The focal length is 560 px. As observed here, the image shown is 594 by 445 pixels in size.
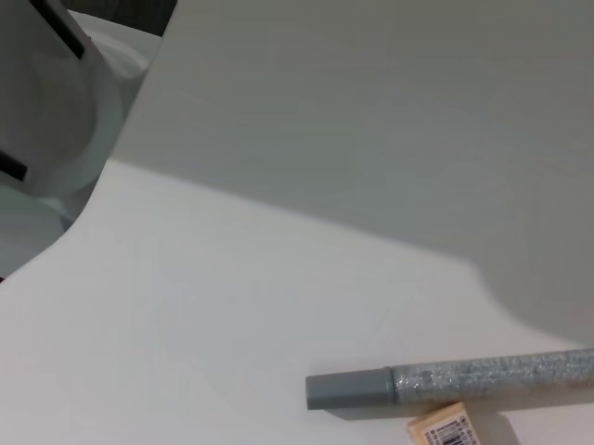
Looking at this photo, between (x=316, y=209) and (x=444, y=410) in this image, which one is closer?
(x=444, y=410)

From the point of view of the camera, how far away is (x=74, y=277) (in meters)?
0.231

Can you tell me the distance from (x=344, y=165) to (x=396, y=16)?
0.073 m

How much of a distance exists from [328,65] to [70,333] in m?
0.155

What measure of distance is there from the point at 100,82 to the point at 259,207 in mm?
551

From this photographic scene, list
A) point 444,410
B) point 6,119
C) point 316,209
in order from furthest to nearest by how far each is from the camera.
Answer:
1. point 6,119
2. point 316,209
3. point 444,410

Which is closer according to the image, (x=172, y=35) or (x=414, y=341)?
(x=414, y=341)

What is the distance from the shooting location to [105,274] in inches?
9.08

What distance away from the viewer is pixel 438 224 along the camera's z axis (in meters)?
0.229

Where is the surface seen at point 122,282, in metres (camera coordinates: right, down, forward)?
(-0.073, 0.024, 0.230)

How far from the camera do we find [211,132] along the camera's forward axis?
24.3cm

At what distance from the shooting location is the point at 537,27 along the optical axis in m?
0.246

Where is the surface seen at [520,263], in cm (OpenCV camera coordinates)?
(8.6, 1.6, 22.4)

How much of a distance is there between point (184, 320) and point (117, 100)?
21.86 inches

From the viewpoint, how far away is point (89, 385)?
0.221 m

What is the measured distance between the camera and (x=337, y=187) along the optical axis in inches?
9.23

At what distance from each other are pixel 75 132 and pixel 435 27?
0.559 m

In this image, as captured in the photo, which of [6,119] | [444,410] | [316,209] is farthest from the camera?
[6,119]

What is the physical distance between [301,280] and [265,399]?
4.8 centimetres

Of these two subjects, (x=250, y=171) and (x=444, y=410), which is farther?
(x=250, y=171)

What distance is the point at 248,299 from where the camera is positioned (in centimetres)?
22.6

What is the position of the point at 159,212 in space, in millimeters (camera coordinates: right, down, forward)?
(-60, -5, 236)

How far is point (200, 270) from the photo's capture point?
0.229m
